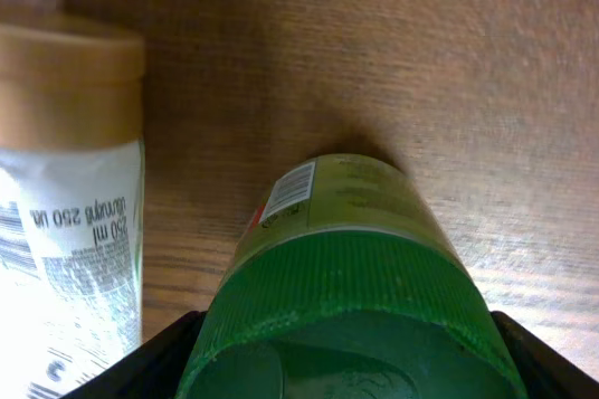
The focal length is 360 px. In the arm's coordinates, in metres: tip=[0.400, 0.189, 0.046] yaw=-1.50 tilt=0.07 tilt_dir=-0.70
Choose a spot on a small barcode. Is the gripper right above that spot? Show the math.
Small barcode: pixel (5, 238)
Spot straight below the gripper: (333, 237)
Gap right in the picture ≈ -0.086 m
Gap up in the picture ≈ 0.024 m
Picture right, in the arm's axes = (cos(yaw), sin(yaw)) = (cos(-1.50), sin(-1.50)) = (0.071, -0.997)
Picture up, in the arm's axes = (-sin(yaw), cos(yaw)) = (0.997, 0.071)
Move = gap right × picture right + gap up × picture up = -0.086 × (0.071, -0.997) + 0.024 × (0.997, 0.071) = (0.018, 0.087) m
New position = tip + move = (0.400, 0.189) + (0.018, 0.087) = (0.418, 0.276) m
Distance to move = √(0.018² + 0.087²) = 0.089 m
Lined up (within 0.02 m)? 0.089 ≥ 0.02, so no
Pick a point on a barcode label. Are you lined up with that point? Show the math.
Barcode label: pixel (293, 186)
Spot straight below the gripper: (333, 237)
Gap right in the picture ≈ -0.013 m
Gap up in the picture ≈ 0.032 m
Picture right, in the arm's axes = (cos(yaw), sin(yaw)) = (cos(-1.50), sin(-1.50)) = (0.071, -0.997)
Picture up, in the arm's axes = (-sin(yaw), cos(yaw)) = (0.997, 0.071)
Move = gap right × picture right + gap up × picture up = -0.013 × (0.071, -0.997) + 0.032 × (0.997, 0.071) = (0.031, 0.015) m
New position = tip + move = (0.400, 0.189) + (0.031, 0.015) = (0.431, 0.204) m
Distance to move = √(0.031² + 0.015²) = 0.034 m
Lined up (within 0.02 m)? 0.034 ≥ 0.02, so no
